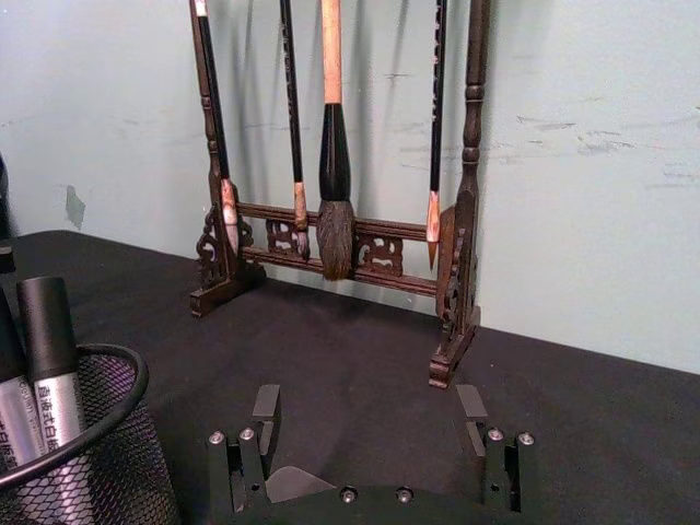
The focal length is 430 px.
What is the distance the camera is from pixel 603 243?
320mm

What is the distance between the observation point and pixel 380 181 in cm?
40.2

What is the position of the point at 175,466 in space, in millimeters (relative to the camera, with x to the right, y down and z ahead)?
(-104, 123, 258)

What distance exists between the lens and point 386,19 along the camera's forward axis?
348mm

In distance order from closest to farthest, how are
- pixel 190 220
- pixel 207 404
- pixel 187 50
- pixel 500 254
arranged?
pixel 207 404 < pixel 500 254 < pixel 187 50 < pixel 190 220

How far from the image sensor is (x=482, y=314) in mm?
392

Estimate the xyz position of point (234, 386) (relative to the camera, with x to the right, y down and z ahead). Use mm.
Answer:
(-86, 95, 328)

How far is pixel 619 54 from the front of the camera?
0.278 metres

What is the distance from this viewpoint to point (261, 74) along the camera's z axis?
1.424 ft

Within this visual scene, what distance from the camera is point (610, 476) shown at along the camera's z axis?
0.771ft

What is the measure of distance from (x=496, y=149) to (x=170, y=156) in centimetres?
41.3

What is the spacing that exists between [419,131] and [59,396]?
31.1cm

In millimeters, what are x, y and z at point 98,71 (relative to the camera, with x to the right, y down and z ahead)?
(-336, -259, 578)

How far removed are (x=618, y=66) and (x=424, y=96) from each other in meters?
0.136

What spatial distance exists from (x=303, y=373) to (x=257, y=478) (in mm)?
216

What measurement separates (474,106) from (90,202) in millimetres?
659

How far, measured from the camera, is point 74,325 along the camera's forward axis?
0.427 m

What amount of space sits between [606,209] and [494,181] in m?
0.083

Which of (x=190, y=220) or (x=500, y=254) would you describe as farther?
(x=190, y=220)

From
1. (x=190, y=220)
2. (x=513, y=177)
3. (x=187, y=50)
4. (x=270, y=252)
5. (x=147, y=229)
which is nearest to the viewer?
(x=513, y=177)

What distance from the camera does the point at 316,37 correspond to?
0.388 meters

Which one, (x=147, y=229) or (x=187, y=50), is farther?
(x=147, y=229)

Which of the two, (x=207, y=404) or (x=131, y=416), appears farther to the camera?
(x=207, y=404)
